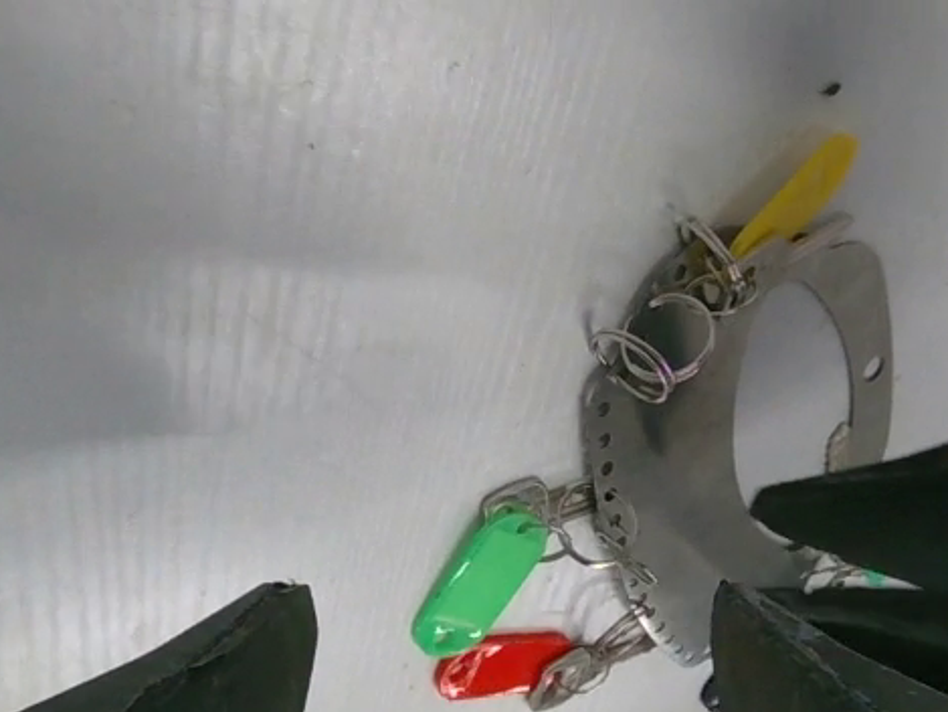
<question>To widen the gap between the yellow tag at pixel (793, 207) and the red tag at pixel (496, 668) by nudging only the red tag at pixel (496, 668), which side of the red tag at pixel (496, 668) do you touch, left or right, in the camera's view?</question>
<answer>right</answer>
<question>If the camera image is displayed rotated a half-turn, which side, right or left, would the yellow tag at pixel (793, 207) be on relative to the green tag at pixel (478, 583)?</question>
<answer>left</answer>
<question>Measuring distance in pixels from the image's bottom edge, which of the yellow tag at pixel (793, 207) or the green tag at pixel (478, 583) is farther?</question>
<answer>the yellow tag</answer>
